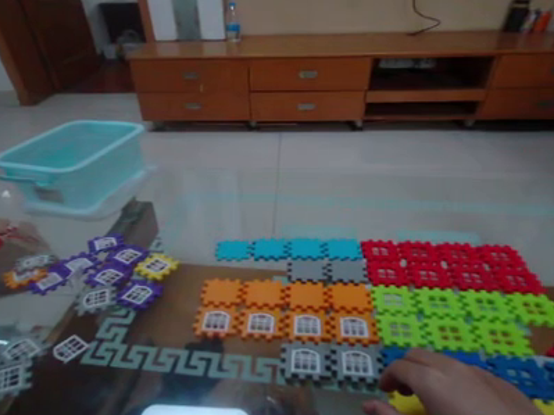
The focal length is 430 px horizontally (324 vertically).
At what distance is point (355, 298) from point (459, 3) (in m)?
2.03

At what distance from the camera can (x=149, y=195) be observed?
2.65 metres

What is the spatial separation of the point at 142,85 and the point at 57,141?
1158mm

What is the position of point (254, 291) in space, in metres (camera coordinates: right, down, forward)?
(-0.030, 0.143, 0.575)

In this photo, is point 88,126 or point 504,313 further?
point 88,126

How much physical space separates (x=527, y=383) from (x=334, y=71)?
5.488ft

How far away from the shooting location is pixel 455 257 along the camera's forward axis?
64.2 centimetres

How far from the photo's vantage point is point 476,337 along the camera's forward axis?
0.51 m

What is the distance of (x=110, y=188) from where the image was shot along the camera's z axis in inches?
30.22

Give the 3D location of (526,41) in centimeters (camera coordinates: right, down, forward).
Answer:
(119.4, -105.3, 204.2)

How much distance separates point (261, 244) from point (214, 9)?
1.83 metres

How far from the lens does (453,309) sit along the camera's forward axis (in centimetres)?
55.1

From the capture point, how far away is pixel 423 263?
629 mm

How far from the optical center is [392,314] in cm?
54.1

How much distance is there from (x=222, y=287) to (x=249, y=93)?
1.49 meters

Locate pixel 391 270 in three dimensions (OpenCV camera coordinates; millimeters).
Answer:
(155, 111, 613)

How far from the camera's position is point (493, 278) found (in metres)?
0.60

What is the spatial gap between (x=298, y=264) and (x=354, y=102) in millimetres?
1518

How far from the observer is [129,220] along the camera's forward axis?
0.87 metres
